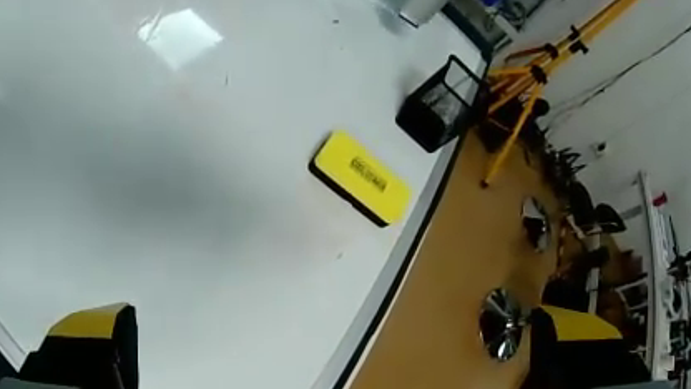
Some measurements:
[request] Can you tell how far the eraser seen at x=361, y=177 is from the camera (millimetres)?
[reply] 359 mm
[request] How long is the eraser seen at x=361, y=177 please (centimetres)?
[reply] 11.6 cm
